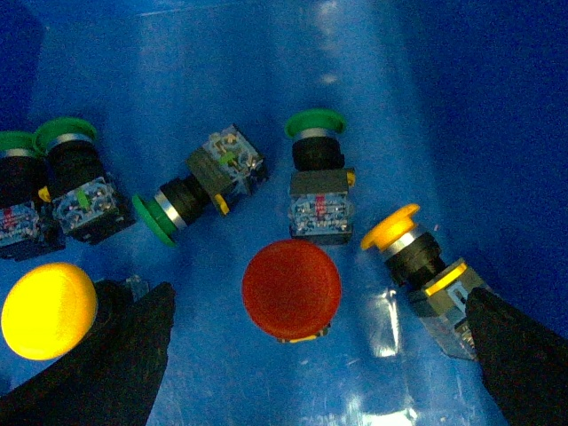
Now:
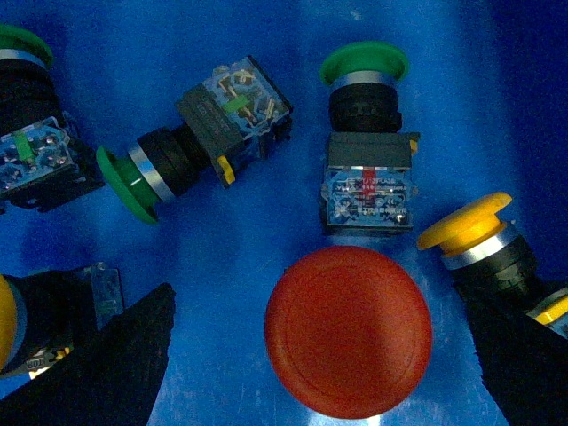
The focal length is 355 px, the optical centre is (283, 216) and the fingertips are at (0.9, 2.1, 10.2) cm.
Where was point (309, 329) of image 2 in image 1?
[265, 285]
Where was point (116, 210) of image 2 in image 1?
[146, 238]
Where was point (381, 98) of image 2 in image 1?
[325, 146]
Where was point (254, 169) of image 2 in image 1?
[243, 203]
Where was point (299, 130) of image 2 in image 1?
[275, 172]
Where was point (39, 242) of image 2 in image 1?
[90, 266]
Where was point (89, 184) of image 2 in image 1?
[126, 221]
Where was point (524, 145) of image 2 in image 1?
[439, 171]
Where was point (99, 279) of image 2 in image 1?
[136, 288]
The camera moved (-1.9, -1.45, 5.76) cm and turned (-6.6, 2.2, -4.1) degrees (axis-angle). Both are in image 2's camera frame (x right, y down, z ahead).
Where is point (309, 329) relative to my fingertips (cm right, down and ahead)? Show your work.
Match in image 1: (265, 285)
Lens distortion: small
Without the rotation = (265, 285) rotated by (6.6, -2.2, 4.1) degrees = (248, 242)
Shift in y = 242 − 329 = -87 px
Pixels from centre = 242 − 216 = 26 px
Depth = (focal length × move down − pixels from centre × move ahead) ÷ shift = (355 × (-1.45) − 26 × 5.76) ÷ (-87) = (-514.75 − 149.76) ÷ (-87) = -664.51 ÷ (-87) = 7.6 cm
Right of the camera = (x − centre x) × depth ÷ focal length = (309 − 283) × 7.6 ÷ 355 = 0.6 cm
Down from the camera = (y − centre y) × depth ÷ focal length = (329 − 216) × 7.6 ÷ 355 = 2.4 cm
From the fingertips = (right, down, depth) − fingertips = (0.6, 2.4, 7.6) − (0.9, 2.1, 10.2) = (-0.3, 0.3, -2.6) cm
Between the fingers? yes
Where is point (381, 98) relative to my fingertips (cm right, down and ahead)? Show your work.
Match in image 1: (325, 146)
Lens distortion: small
Without the rotation = (325, 146) rotated by (6.6, -2.2, 4.1) degrees = (319, 106)
Shift in x = 319 − 381 = -62 px
Pixels from centre = 319 − 283 = 36 px
Depth = (focal length × move right − pixels from centre × move ahead) ÷ shift = (355 × (-1.9) − 36 × 5.76) ÷ (-62) = (-674.5 − 207.36) ÷ (-62) = -881.86 ÷ (-62) = 14.2 cm
Right of the camera = (x − centre x) × depth ÷ focal length = (381 − 283) × 14.2 ÷ 355 = 3.9 cm
Down from the camera = (y − centre y) × depth ÷ focal length = (98 − 216) × 14.2 ÷ 355 = -4.7 cm
From the fingertips = (right, down, depth) − fingertips = (3.9, -4.7, 14.2) − (0.9, 2.1, 10.2) = (3.0, -6.8, 4.0) cm
Between the fingers? no
